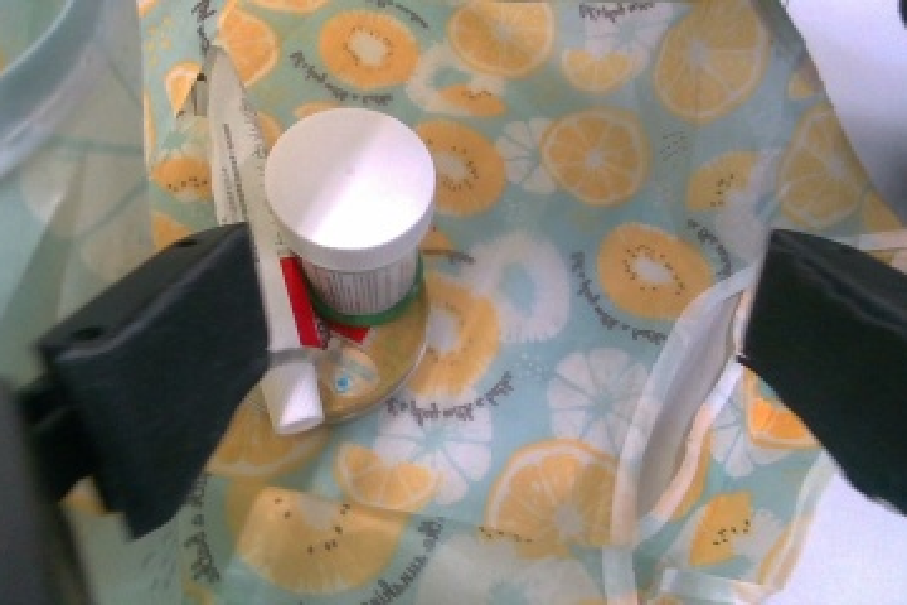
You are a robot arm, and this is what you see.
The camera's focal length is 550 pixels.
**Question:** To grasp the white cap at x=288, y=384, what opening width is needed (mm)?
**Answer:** 13 mm.

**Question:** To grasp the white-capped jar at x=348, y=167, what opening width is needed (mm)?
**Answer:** 39 mm.

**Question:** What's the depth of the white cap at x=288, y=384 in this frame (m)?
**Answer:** 0.143 m.

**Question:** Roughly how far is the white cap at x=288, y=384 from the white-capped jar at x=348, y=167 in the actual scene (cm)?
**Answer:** 5.9 cm.

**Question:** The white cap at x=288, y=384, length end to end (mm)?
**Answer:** 19 mm.

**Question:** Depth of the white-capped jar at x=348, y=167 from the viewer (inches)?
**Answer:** 5.5 in.

